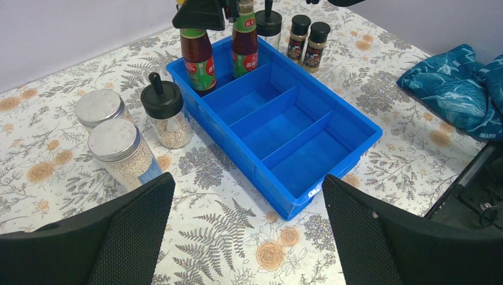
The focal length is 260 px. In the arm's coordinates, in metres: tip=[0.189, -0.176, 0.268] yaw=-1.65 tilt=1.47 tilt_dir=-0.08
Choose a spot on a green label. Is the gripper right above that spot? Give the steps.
Green label: at (200, 70)
Going straight down, the gripper lands at: (247, 261)
Offset right in the image ≈ -0.090 m
Offset up in the image ≈ 0.294 m
Image right, in the arm's axes = (cos(yaw), sin(yaw)) = (cos(-1.65), sin(-1.65)) = (-0.079, -0.997)
Image up, in the arm's axes = (-sin(yaw), cos(yaw)) = (0.997, -0.079)
Move = offset right × image right + offset up × image up = -0.090 × (-0.079, -0.997) + 0.294 × (0.997, -0.079) = (0.300, 0.067) m
New position = tip + move = (0.189, -0.176) + (0.300, 0.067) = (0.489, -0.109) m
Distance to move = √(0.300² + 0.067²) = 0.307 m
Lined up (within 0.02 m)? 0.307 ≥ 0.02, so no
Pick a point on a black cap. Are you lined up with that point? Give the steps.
Black cap: at (161, 98)
Going straight down, the gripper lands at: (247, 261)
Offset right in the image ≈ -0.134 m
Offset up in the image ≈ 0.207 m
Image right, in the arm's axes = (cos(yaw), sin(yaw)) = (cos(-1.65), sin(-1.65)) = (-0.079, -0.997)
Image up, in the arm's axes = (-sin(yaw), cos(yaw)) = (0.997, -0.079)
Move = offset right × image right + offset up × image up = -0.134 × (-0.079, -0.997) + 0.207 × (0.997, -0.079) = (0.217, 0.117) m
New position = tip + move = (0.189, -0.176) + (0.217, 0.117) = (0.406, -0.059) m
Distance to move = √(0.217² + 0.117²) = 0.247 m
Lined up (within 0.02 m)? 0.247 ≥ 0.02, so no
